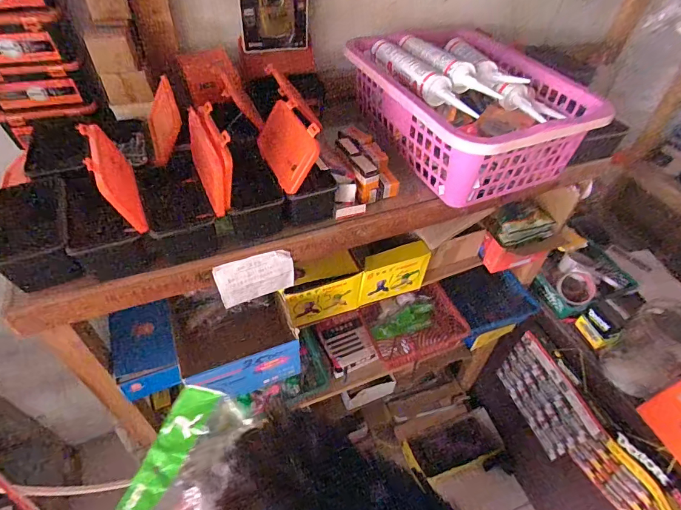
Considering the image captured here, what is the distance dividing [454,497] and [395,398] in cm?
40.5

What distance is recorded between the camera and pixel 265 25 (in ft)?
2.35

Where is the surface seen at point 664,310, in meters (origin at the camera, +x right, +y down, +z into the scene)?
(0.754, 0.129, 0.886)

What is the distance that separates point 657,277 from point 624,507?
641 mm

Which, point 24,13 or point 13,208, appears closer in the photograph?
point 13,208

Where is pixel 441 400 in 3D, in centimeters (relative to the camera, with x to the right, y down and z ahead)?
(37.6, 54.1, 145.9)

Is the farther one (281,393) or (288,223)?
(281,393)

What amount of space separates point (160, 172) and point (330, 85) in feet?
1.24

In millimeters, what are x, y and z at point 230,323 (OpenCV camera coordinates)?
(-204, 127, 756)

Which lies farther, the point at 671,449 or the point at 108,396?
the point at 671,449

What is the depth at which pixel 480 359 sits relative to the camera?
54.95 inches

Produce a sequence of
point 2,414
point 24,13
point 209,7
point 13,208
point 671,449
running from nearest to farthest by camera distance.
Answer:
point 13,208
point 24,13
point 209,7
point 671,449
point 2,414

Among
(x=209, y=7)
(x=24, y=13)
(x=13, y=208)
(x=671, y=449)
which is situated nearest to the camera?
(x=13, y=208)

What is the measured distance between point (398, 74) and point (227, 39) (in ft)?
1.04

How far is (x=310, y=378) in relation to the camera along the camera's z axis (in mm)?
941

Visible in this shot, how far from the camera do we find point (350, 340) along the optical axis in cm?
100.2

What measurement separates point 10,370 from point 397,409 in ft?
3.97

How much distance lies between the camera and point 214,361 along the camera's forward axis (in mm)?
741

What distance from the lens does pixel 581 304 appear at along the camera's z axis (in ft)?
3.22

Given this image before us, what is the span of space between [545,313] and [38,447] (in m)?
1.60

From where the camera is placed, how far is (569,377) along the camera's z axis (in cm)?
104.1

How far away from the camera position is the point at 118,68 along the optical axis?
2.034 ft

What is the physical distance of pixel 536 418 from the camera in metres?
1.23
